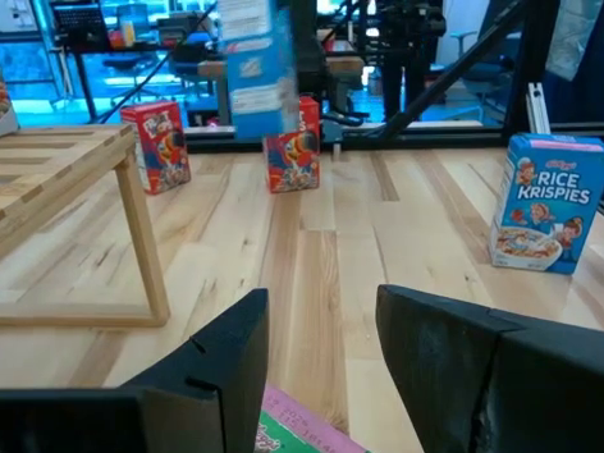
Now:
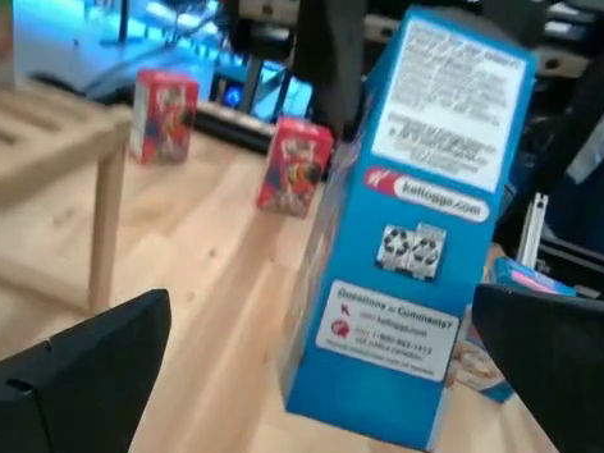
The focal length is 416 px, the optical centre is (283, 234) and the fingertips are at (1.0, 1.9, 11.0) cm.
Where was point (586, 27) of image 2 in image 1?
out of view
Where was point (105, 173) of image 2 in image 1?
[125, 179]
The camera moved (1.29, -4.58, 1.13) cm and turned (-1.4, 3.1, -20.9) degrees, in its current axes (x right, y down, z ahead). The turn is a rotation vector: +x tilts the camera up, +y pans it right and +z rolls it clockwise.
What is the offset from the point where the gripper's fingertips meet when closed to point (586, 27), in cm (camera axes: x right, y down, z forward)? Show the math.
Match in image 1: out of view, so can't triangulate
Depth by eye ≈ 20.8 cm
Right of the camera ≈ 15.4 cm
Down from the camera ≈ -10.5 cm
Offset = (right, down, depth) − fingertips = (15.4, -10.5, 20.8) − (1.0, 1.9, 11.0) = (14.4, -12.4, 9.8) cm
If I closed now, would that point be between the fingertips? no
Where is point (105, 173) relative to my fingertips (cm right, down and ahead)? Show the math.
Match in image 1: (125, 179)
Lens distortion: small
Without the rotation = (125, 179) rotated by (1.4, -3.1, 20.9) degrees = (131, 109)
Parallax in y = 109 − 173 = -64 px
Pixels from centre = 109 − 234 = -125 px
Depth = (focal length × move down − pixels from centre × move ahead) / parallax = (416 × (-4.58) − (-125) × 1.13) / (-64) = (-1905.28 − (-141.25)) / (-64) = -1764.03 / (-64) = 27.6 cm
Right of the camera = (x − centre x) × depth / focal length = (105 − 283) × 27.6 / 416 = -11.8 cm
Down from the camera = (y − centre y) × depth / focal length = (173 − 234) × 27.6 / 416 = -4.0 cm
Offset = (right, down, depth) − fingertips = (-11.8, -4.0, 27.6) − (1.0, 1.9, 11.0) = (-12.8, -5.9, 16.6) cm
If I closed now, would that point be between the fingertips? no
